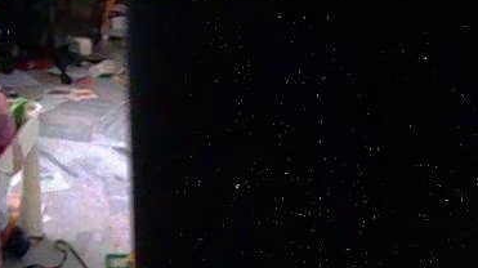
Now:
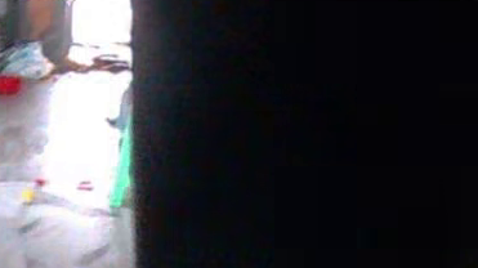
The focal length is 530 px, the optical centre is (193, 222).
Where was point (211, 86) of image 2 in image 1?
moved
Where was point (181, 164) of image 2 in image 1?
moved
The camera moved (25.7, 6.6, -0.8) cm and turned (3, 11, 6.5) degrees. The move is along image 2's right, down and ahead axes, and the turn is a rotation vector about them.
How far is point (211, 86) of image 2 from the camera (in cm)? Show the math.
Match in image 1: it moved, so can't triangulate
Depth by eye ≈ 4.8 cm
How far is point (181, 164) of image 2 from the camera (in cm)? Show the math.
Match in image 1: it moved, so can't triangulate
Depth by eye ≈ 5.0 cm
